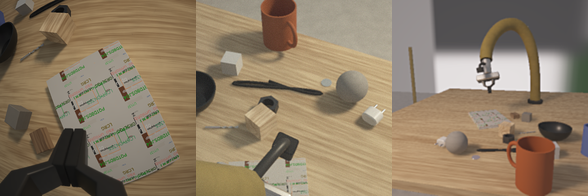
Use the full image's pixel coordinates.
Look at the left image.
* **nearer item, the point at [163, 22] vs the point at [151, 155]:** point at [151, 155]
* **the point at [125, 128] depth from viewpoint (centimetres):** 19
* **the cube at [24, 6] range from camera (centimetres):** 26
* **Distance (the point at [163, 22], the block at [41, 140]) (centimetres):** 30
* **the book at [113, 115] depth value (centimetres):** 19
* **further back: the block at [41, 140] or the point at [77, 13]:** point at [77, 13]
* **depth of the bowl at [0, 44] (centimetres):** 29
